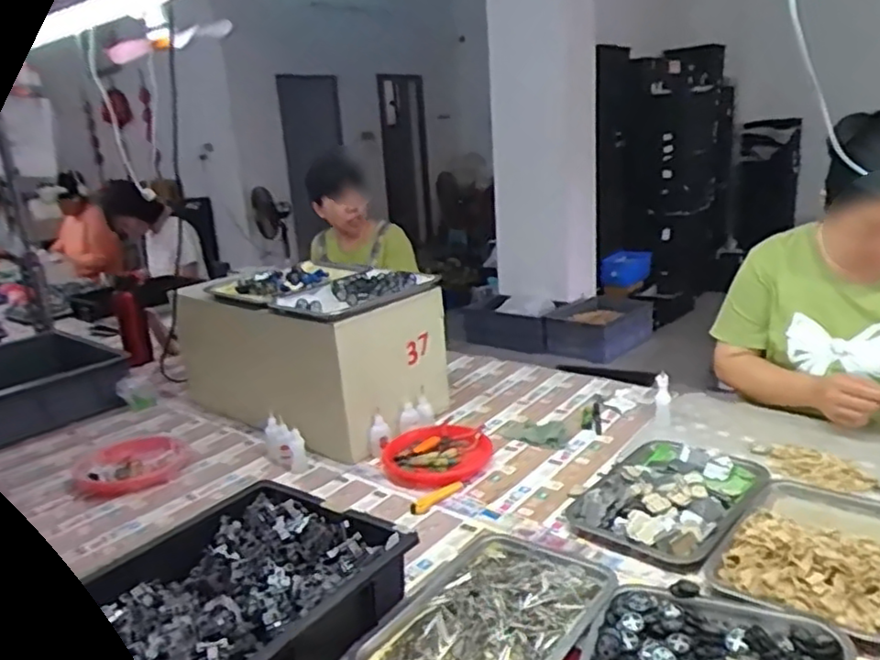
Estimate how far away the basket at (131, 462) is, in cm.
126.6
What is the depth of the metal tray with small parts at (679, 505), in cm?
99.8
